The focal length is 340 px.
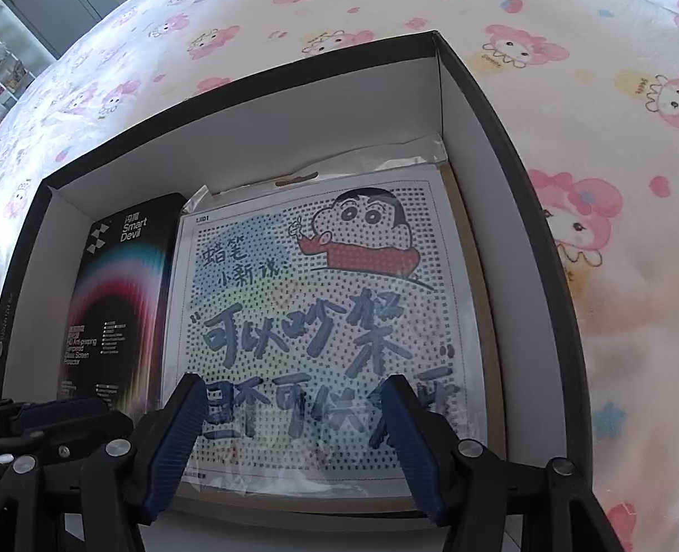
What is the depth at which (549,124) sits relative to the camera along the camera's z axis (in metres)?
0.200

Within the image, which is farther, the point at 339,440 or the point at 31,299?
the point at 31,299

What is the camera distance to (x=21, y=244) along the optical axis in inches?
6.62

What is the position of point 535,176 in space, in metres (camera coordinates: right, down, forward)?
(0.128, -0.064, 0.190)

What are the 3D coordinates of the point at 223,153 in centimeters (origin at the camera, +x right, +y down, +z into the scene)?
(-7.2, -7.9, 20.1)

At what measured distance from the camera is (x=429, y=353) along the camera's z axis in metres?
0.151

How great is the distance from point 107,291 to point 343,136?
0.192m

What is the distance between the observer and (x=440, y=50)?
0.139 metres

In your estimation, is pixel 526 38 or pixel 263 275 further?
pixel 526 38

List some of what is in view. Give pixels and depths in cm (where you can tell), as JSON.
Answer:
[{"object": "brown board", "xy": [493, 355], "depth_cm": 15.2}, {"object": "pink cartoon-print bedspread", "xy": [633, 132]}]

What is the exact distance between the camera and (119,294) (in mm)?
200

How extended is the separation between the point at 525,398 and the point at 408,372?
5.5 centimetres

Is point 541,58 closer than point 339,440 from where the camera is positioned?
No

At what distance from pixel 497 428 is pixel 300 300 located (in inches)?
4.64

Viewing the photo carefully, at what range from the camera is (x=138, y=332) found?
18.4 centimetres

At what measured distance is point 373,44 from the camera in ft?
0.480

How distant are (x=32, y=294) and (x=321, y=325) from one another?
0.688 feet

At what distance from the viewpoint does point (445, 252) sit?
0.549 ft
